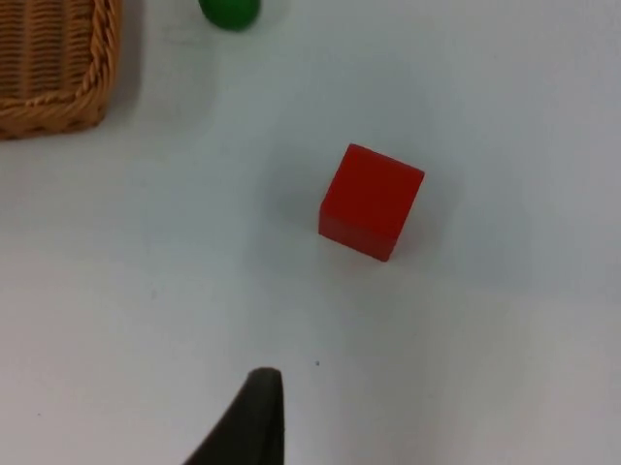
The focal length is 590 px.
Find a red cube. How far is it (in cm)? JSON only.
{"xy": [372, 201], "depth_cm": 34.1}
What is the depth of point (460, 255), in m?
0.38
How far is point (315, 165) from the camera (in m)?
0.40
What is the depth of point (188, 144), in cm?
40.5
